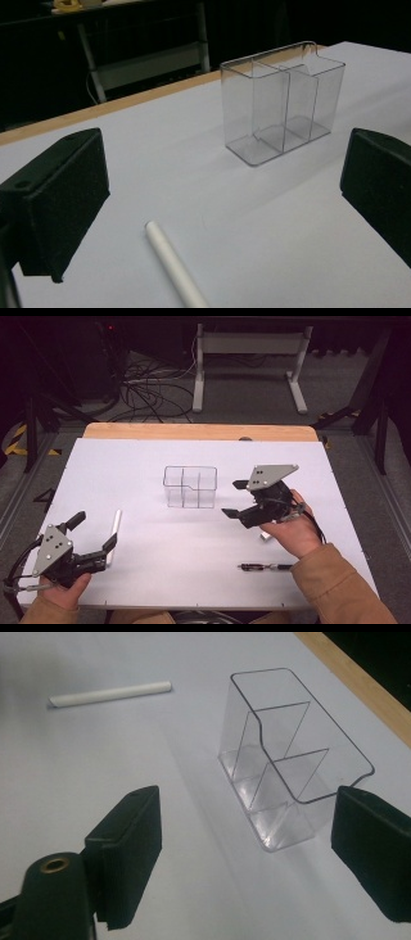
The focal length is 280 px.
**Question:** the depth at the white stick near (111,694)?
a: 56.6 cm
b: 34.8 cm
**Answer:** b

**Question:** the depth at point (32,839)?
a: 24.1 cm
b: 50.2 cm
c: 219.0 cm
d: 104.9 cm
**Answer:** a

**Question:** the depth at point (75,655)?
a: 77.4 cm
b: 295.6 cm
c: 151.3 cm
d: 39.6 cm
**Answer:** d

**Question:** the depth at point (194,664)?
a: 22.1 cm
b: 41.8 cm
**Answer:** b

